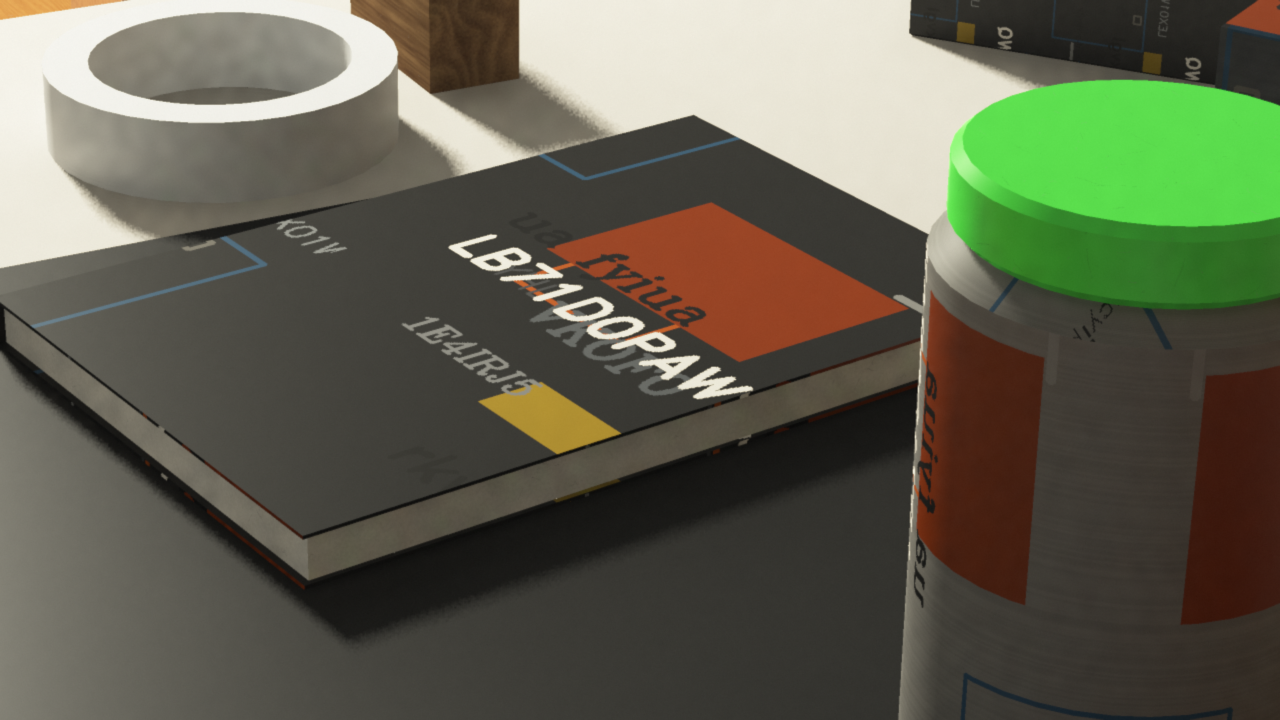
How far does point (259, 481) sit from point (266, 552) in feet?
0.05

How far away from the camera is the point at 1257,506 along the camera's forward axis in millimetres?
554

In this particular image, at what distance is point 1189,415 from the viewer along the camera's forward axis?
54.2cm

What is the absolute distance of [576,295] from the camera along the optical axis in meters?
0.82

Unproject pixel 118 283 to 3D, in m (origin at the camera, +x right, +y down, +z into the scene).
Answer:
(-0.131, -0.019, 0.820)

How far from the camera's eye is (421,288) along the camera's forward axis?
821 millimetres

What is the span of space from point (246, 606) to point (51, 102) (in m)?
0.27

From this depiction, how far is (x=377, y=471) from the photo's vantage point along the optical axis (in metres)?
0.73

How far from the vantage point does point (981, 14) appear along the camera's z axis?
102.2 cm

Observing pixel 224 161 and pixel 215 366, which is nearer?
pixel 215 366

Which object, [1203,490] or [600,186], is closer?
[1203,490]

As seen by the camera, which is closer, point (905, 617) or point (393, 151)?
point (905, 617)

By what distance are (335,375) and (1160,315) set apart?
0.935 ft

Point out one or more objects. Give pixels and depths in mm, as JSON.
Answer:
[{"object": "book", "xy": [485, 341], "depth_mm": 793}]

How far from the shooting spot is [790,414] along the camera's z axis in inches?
30.87

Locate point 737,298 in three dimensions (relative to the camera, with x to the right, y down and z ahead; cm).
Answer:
(2.4, -1.5, 81.8)

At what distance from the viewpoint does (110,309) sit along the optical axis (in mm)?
806

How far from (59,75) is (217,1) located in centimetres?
7.4
